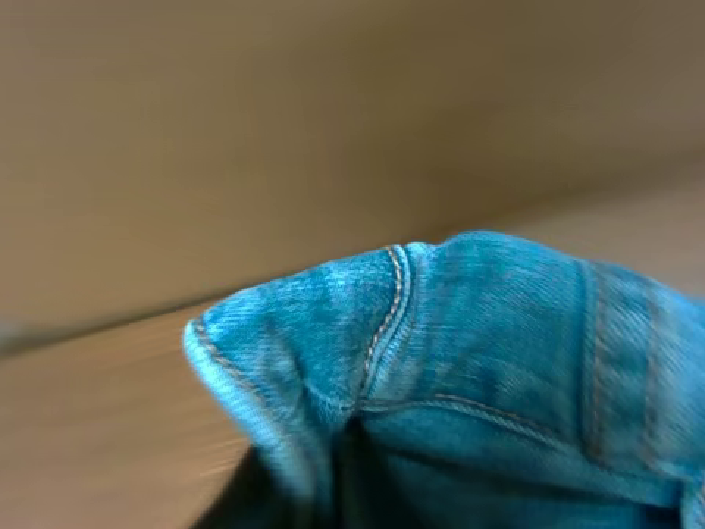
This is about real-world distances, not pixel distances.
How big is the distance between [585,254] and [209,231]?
0.293m

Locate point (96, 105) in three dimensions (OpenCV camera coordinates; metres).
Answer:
(-0.126, -0.078, 0.225)

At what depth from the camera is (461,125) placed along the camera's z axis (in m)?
0.292

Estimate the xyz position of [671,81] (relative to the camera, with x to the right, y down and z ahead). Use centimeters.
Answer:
(18.3, -10.5, 28.5)

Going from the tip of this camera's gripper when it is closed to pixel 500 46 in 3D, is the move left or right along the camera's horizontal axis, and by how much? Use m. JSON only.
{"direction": "right", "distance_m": 0.079}

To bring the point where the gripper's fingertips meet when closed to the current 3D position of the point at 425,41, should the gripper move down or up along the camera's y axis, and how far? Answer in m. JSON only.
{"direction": "up", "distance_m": 0.138}

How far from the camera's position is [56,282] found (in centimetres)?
42.7

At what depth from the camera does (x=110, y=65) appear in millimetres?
203

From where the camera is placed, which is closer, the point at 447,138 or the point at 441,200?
the point at 447,138

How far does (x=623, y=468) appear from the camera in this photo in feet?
0.463

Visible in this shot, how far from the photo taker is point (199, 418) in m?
0.452

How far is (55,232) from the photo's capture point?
1.106 ft

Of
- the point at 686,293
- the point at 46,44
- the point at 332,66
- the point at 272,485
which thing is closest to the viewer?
the point at 272,485

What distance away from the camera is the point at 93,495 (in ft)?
1.526

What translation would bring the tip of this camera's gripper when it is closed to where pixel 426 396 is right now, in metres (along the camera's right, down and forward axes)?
(0.026, -0.001, 0.024)

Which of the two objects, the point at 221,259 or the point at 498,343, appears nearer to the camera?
the point at 498,343

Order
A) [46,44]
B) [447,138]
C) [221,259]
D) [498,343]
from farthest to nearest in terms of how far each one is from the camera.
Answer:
[221,259]
[447,138]
[46,44]
[498,343]

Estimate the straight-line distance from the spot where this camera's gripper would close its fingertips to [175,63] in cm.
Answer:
18.5

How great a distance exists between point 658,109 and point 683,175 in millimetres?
89

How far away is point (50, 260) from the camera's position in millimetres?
381

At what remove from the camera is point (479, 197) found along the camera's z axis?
0.387m

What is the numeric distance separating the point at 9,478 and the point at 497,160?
614mm

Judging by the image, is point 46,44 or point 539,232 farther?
point 539,232

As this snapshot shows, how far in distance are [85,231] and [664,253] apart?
16.69 inches

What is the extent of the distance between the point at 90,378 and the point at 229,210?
1.064ft

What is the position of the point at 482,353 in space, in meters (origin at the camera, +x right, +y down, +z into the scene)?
(0.034, 0.023, 0.128)

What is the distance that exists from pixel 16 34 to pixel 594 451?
0.253 metres
